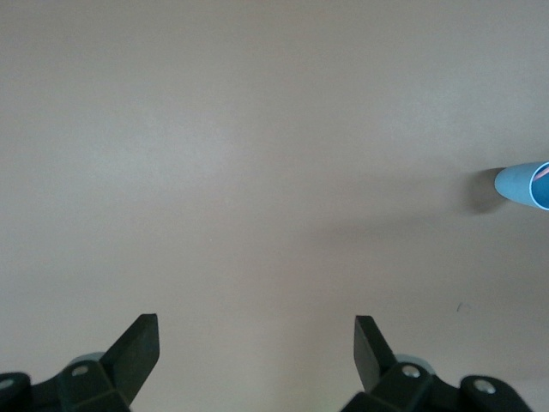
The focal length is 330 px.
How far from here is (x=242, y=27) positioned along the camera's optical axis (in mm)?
576

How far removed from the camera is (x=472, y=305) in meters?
0.65

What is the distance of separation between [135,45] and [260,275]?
0.47m

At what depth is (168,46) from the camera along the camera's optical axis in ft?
1.90

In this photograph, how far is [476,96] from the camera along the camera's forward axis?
0.59 m

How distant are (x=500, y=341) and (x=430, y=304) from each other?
16.5cm

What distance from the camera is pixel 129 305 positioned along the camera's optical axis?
25.40 inches

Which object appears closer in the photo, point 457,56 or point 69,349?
point 457,56

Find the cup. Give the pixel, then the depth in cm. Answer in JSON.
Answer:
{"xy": [521, 184], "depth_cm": 53.9}

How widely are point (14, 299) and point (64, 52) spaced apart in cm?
47.6

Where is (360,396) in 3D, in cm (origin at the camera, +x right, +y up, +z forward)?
(2.2, -5.0, 8.7)

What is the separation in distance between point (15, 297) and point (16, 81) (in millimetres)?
405

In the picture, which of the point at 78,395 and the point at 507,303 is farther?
the point at 507,303

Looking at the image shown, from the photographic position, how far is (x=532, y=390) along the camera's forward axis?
2.194ft

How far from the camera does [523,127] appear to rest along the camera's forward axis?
1.965 ft

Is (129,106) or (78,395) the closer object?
(78,395)

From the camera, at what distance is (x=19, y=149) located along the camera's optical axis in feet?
1.98

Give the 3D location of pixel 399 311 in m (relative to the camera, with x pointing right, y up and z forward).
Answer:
(0.239, -0.198, 0.647)
